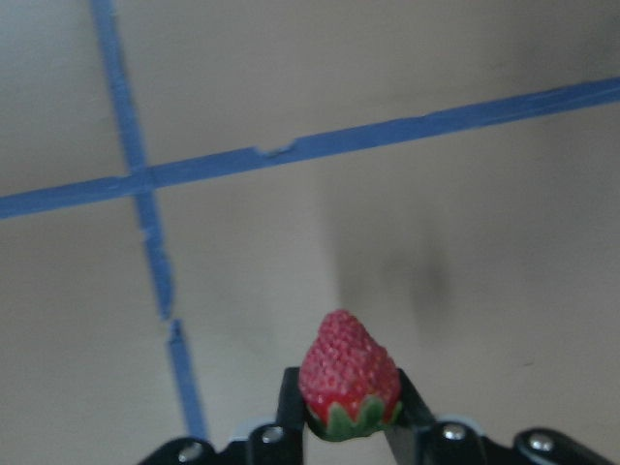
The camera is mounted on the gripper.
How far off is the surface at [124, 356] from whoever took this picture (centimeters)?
20cm
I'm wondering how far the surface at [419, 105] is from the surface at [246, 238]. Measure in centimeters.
9cm
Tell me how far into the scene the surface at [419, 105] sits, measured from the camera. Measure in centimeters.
19cm
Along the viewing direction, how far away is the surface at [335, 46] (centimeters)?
19cm
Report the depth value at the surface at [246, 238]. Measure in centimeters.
20cm
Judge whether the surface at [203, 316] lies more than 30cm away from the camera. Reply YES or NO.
NO
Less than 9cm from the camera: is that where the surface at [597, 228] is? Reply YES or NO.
NO
